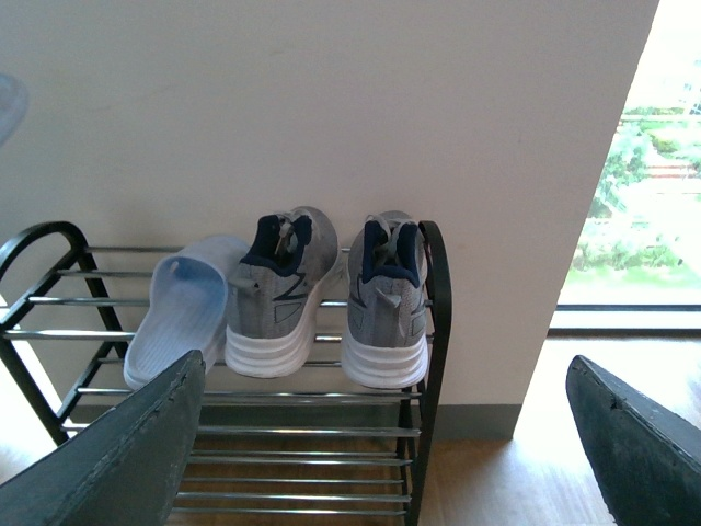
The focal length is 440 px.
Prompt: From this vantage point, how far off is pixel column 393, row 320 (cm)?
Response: 36.5 cm, roughly.

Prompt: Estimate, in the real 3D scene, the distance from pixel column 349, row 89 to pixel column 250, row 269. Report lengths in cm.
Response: 25.7 cm or so.

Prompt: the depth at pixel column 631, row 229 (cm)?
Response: It's 121.8 cm away.

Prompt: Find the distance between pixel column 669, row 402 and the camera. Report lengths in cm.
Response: Roughly 104.3 cm from the viewpoint.

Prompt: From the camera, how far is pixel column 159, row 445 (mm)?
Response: It's 79 mm away.

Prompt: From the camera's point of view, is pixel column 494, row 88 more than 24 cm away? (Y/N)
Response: Y

